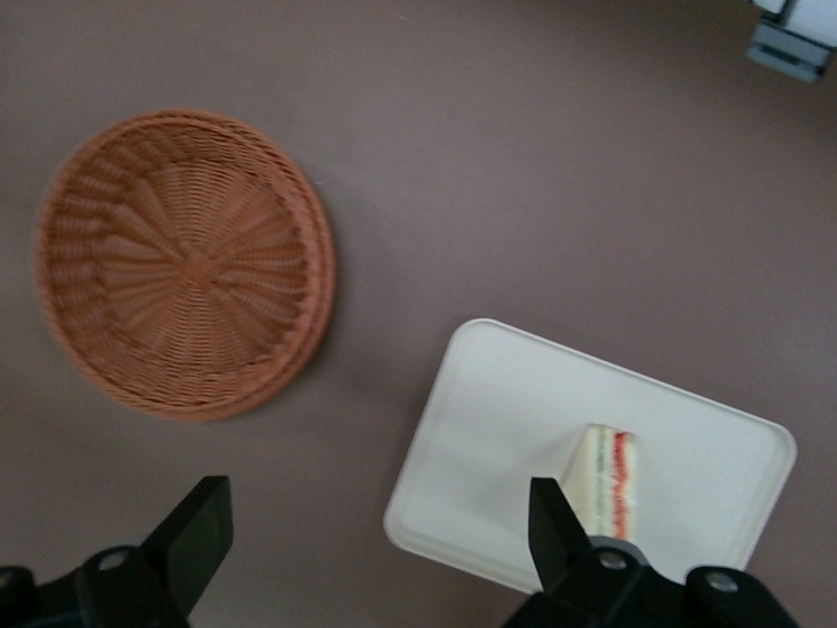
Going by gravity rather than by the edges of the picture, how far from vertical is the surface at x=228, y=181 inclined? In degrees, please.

86°.

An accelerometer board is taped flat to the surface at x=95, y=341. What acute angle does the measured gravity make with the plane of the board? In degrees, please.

36°.

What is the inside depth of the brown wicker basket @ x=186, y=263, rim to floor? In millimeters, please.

42 mm.

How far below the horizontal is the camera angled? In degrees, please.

85°.

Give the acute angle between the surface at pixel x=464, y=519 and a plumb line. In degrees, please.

89°.

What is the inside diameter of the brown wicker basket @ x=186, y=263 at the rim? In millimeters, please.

274 mm.

